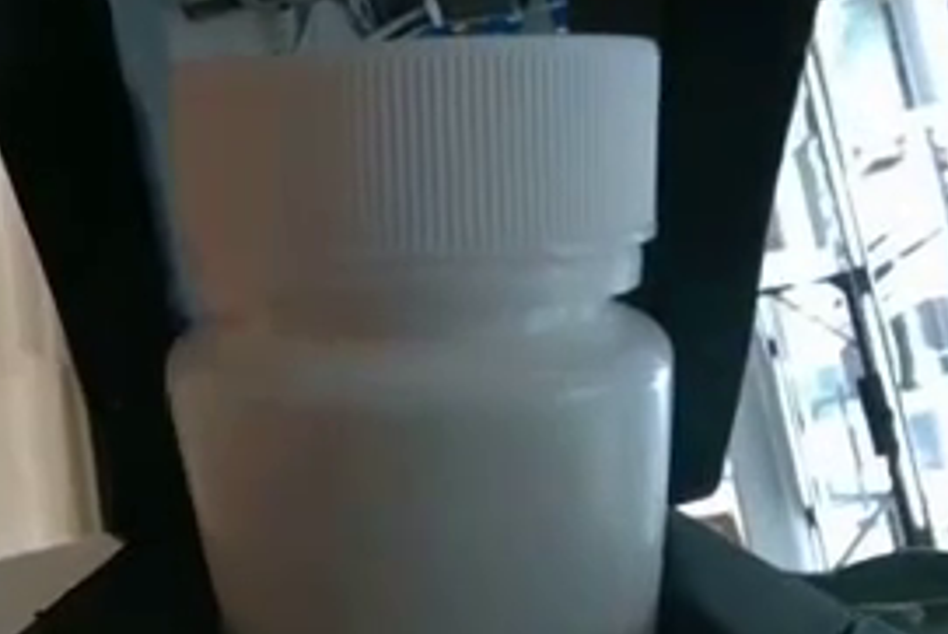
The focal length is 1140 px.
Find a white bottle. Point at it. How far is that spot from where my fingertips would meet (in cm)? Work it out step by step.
Where the fingertips would meet: at (441, 537), depth ~ 10.9 cm
White bottle: at (418, 366), depth ~ 7.3 cm
Forward = object depth - fingertip depth = 7.3 - 10.9 = -3.6 cm
Right of the fingertips ~ -0.5 cm
Down from the fingertips ~ -1.7 cm
Distance = sqrt(forward**2 + right**2 + down**2) = sqrt((-3.6)**2 + (-0.5)**2 + (-1.7)**2) = 4.0 cm
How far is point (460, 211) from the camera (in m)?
0.072
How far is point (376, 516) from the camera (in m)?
0.074
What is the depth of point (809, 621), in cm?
7.5
